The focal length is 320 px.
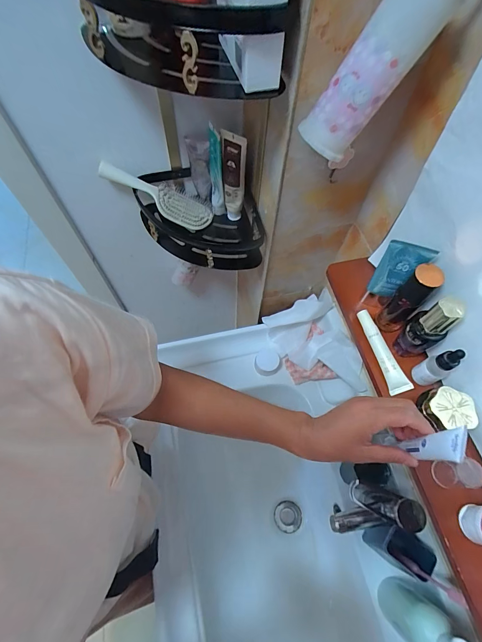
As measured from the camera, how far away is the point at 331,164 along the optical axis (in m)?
0.434

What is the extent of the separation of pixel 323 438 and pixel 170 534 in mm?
513

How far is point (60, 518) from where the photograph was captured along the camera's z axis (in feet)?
0.776

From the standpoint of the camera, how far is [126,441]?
0.310 m

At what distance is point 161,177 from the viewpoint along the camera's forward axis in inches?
24.39

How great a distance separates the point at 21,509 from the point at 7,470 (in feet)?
0.095

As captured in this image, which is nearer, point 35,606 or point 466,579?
point 35,606

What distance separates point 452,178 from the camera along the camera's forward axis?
1.073 ft

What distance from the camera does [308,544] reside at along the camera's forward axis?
2.172 ft

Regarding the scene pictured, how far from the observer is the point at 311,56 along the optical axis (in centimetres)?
31.7

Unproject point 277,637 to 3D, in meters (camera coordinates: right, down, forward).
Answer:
(0.066, 0.578, 0.578)

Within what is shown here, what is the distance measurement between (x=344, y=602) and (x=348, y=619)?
2.4 cm

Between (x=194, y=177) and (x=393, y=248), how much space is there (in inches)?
16.79

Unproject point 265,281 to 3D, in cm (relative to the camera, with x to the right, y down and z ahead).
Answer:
(5.1, -8.4, 66.9)

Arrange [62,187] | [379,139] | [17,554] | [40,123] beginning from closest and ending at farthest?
1. [17,554]
2. [379,139]
3. [40,123]
4. [62,187]

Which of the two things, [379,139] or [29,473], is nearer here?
[29,473]

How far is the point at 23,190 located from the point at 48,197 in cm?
4.1

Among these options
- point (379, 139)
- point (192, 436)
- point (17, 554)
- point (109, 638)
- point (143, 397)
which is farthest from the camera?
point (109, 638)

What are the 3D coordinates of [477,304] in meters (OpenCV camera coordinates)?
(0.253, -0.017, 0.339)

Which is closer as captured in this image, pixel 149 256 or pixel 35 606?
pixel 35 606

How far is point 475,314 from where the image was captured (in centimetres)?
34.5

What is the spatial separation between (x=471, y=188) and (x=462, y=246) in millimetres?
59

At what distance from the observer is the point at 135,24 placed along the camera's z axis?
0.358m
